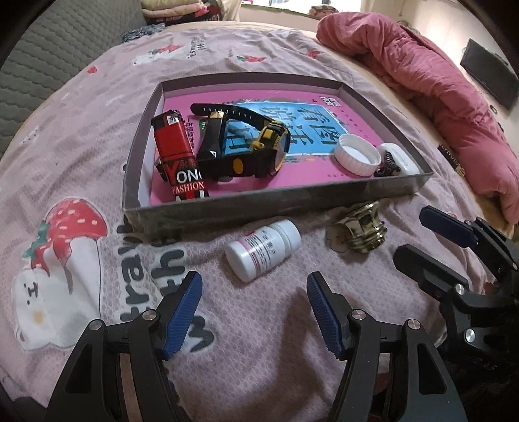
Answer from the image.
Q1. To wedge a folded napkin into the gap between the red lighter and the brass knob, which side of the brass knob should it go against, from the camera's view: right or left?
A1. left

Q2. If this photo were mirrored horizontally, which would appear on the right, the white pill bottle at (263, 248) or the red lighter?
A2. the red lighter

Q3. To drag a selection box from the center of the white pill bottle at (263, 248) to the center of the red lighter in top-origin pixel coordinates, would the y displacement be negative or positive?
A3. negative

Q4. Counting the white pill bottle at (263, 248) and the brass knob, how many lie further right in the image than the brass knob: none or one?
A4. none

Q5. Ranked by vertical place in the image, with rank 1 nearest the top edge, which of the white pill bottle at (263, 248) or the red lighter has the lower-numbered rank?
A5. the red lighter

